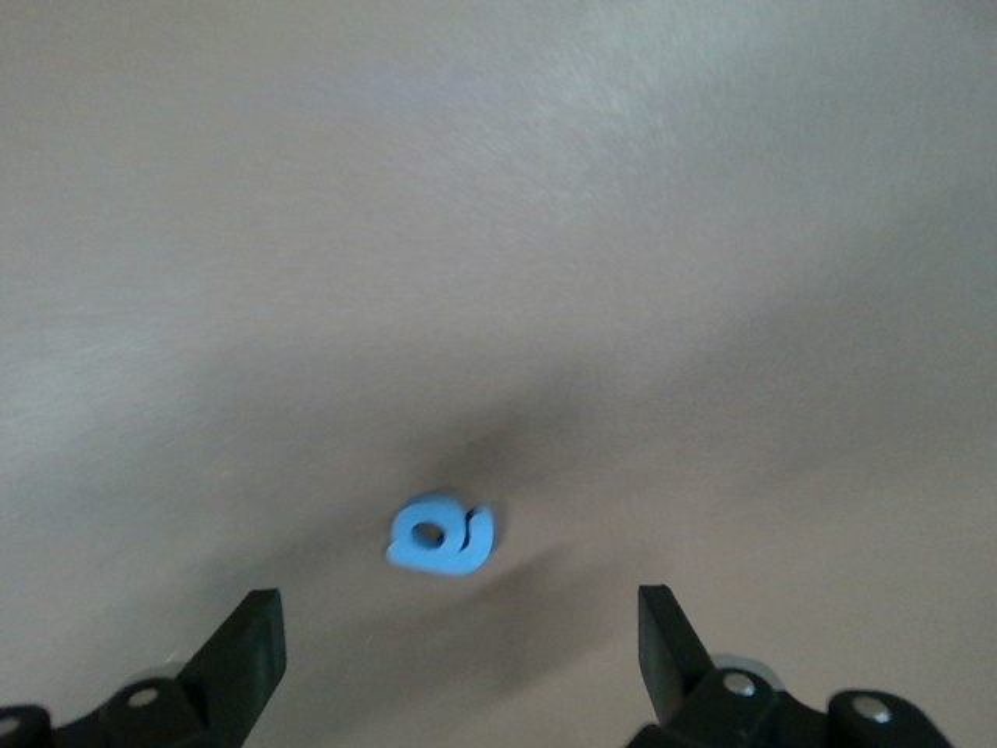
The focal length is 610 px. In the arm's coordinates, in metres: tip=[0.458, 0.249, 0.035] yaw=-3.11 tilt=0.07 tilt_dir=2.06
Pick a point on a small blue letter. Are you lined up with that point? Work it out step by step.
Small blue letter: at (441, 536)
Going straight down, the gripper lands at: (464, 536)
Gap right in the image: about -0.007 m
Gap up in the image: about -0.003 m
Image right, in the arm's axes = (cos(yaw), sin(yaw)) = (cos(-3.11), sin(-3.11)) = (-1.000, -0.032)
Image up, in the arm's axes = (-sin(yaw), cos(yaw)) = (0.032, -1.000)
Move = gap right * image right + gap up * image up = -0.007 * (-1.000, -0.032) + (-0.003) * (0.032, -1.000) = (0.007, 0.003) m
Goal = tip + move = (0.458, 0.249) + (0.007, 0.003) = (0.465, 0.252) m
Length of the move = sqrt(0.007^2 + 0.003^2) = 0.008 m
Lined up (within 0.02 m)? 0.008 < 0.02, so yes
